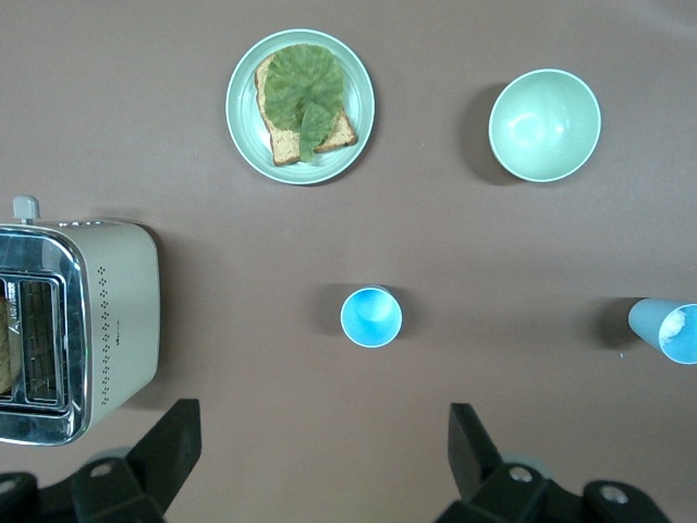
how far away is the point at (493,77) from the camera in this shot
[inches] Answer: 22.2
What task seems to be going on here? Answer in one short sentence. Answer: A robot seems to be preparing a simple sandwich.
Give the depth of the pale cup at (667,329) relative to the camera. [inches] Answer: 22.4
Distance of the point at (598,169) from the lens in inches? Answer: 22.5
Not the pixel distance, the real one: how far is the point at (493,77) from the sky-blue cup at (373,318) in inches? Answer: 14.5
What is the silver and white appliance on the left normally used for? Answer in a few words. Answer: Toasting bread
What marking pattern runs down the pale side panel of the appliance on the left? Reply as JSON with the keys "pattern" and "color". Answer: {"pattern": "small dots", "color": "dark"}
